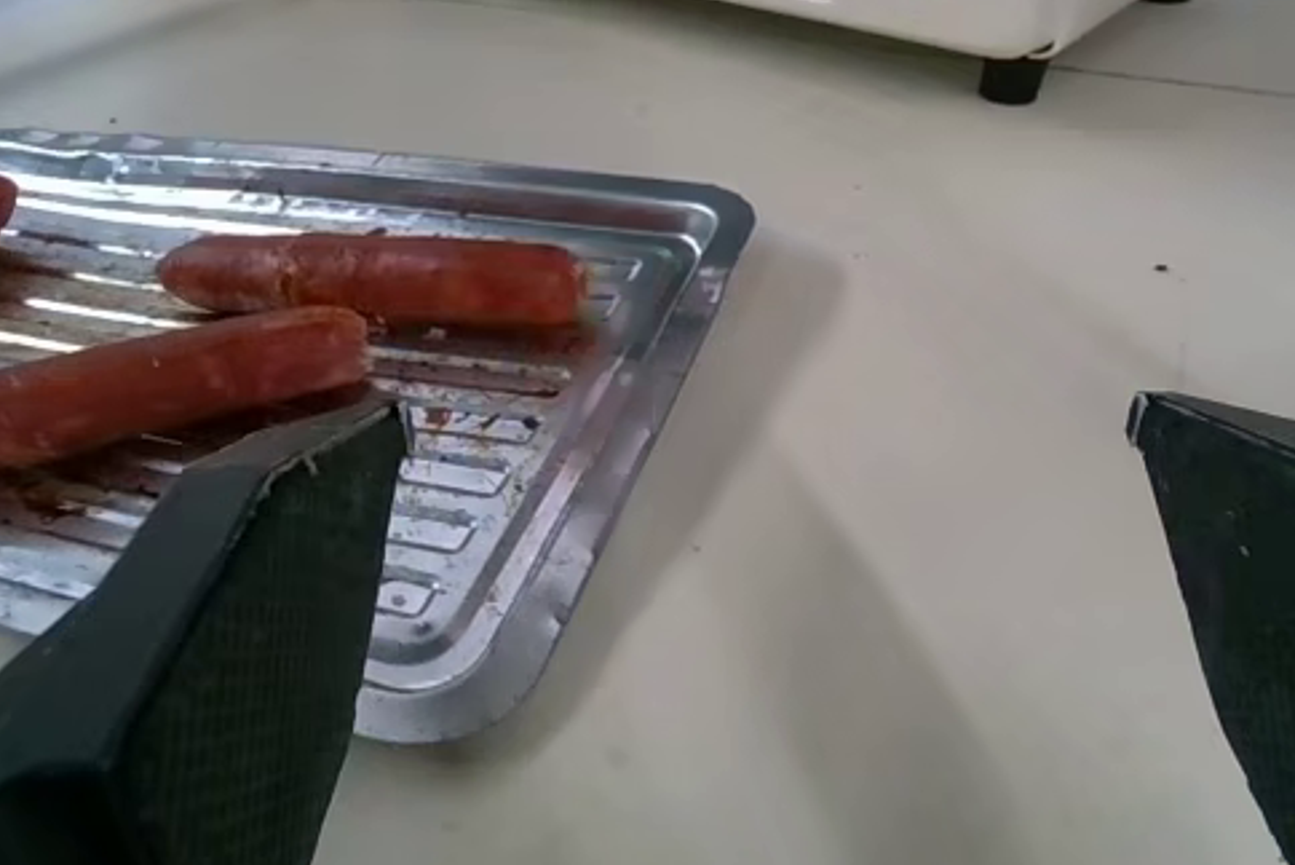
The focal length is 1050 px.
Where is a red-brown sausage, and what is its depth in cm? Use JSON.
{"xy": [62, 405], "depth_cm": 17.5}
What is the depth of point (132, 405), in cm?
17.8
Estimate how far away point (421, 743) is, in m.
0.141
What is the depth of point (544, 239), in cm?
23.4
